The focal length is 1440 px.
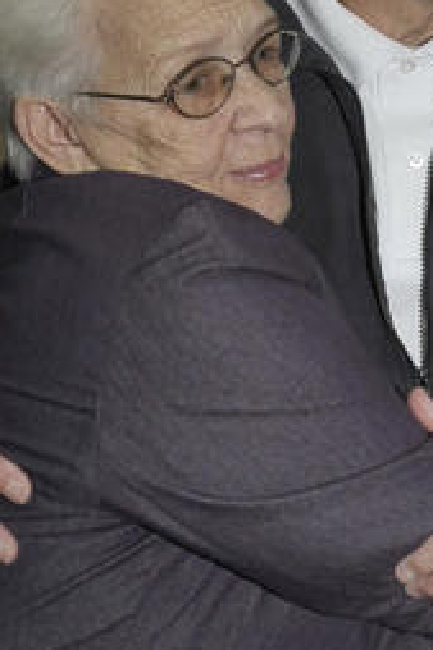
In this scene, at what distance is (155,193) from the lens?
120cm

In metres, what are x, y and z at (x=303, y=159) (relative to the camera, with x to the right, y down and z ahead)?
(0.09, -0.18, 1.55)

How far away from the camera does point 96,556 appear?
1.18 metres

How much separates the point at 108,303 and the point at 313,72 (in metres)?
0.54

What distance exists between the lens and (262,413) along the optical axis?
43.6 inches

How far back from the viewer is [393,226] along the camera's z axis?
1.52 meters

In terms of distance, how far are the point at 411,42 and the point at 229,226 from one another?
0.58 m

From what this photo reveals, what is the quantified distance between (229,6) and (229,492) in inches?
20.4

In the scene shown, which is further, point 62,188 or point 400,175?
point 400,175

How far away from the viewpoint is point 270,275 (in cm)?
116

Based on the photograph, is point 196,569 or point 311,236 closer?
point 196,569

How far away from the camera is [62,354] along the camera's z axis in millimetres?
1145

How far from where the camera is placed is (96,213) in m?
1.19

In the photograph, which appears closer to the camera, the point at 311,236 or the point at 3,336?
the point at 3,336

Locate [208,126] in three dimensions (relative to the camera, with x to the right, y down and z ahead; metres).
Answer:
(-0.01, -0.19, 1.39)

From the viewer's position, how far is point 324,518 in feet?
3.64

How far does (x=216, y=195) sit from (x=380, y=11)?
1.46 ft

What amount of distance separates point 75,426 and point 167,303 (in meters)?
0.12

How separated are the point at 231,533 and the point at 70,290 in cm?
23

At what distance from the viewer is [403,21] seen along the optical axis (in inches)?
63.9

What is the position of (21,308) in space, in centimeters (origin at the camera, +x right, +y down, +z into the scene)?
(-16, -1, 119)
